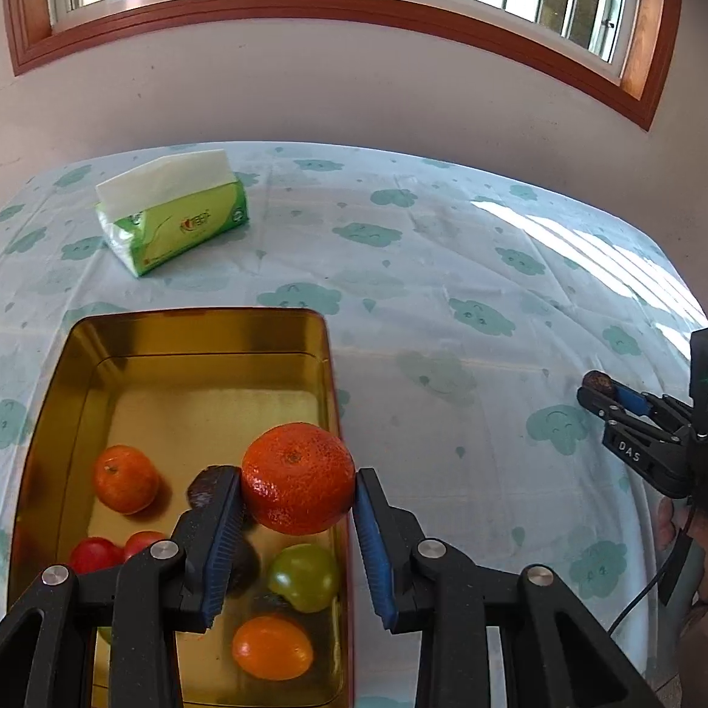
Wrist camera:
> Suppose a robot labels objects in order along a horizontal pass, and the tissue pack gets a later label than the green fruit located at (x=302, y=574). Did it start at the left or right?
right
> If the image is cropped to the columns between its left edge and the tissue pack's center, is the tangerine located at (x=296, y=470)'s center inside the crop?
no
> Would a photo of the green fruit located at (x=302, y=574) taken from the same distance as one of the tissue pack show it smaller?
yes
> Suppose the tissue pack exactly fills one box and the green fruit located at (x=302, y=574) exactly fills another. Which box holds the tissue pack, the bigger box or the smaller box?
the bigger box
